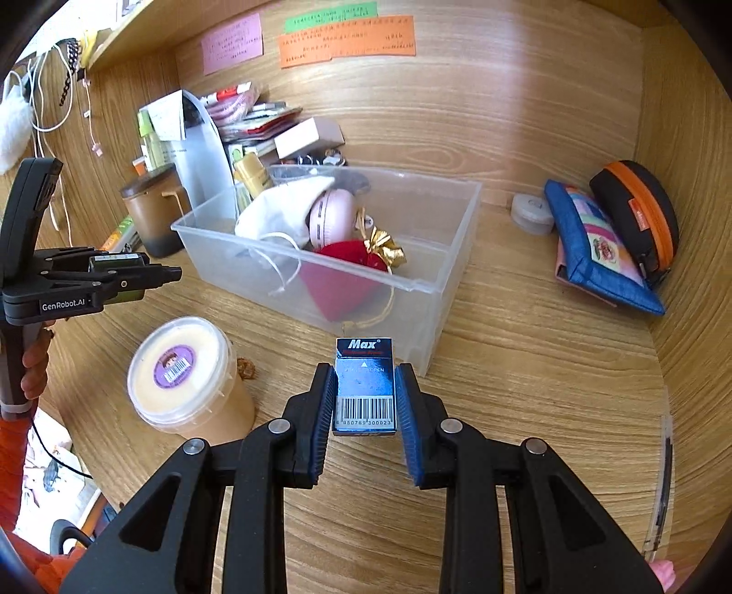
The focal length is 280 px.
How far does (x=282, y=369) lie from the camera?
0.643ft

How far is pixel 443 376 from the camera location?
18.3 centimetres

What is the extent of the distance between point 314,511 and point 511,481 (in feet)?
0.372

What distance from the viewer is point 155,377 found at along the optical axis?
0.119 m

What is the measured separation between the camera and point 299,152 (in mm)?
348

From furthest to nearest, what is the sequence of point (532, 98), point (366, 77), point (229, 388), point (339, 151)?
point (339, 151) → point (366, 77) → point (532, 98) → point (229, 388)

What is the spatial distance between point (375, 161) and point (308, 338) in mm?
302

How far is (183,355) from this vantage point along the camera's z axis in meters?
0.131

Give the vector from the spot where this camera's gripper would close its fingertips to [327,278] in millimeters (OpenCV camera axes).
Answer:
(-21, -51, 36)

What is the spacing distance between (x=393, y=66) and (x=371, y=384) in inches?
15.25

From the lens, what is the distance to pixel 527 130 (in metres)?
0.270

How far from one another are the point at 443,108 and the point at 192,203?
16.65 inches

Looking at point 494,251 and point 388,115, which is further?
point 388,115

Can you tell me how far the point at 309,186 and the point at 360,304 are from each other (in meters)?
0.128

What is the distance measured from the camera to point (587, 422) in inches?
5.46

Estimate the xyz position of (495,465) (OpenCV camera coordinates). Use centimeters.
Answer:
(3.7, 4.5, 6.3)

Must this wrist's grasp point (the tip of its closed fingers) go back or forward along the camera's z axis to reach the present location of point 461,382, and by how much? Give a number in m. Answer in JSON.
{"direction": "forward", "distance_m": 0.050}

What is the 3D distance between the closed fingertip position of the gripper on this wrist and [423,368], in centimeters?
6.4

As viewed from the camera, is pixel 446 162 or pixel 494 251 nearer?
pixel 494 251

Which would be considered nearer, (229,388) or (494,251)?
(229,388)

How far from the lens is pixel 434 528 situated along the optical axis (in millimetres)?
112

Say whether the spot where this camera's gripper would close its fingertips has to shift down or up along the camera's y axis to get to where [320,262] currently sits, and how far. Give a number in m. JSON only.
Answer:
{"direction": "up", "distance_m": 0.060}

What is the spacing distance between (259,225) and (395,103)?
263 mm

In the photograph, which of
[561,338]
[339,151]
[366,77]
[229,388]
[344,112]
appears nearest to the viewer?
[229,388]

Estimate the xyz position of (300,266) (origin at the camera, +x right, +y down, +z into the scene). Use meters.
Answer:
(-0.037, -0.023, 0.169)

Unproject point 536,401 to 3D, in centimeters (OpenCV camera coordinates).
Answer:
(12.0, 6.7, 15.9)

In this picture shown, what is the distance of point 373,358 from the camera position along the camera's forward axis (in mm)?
123
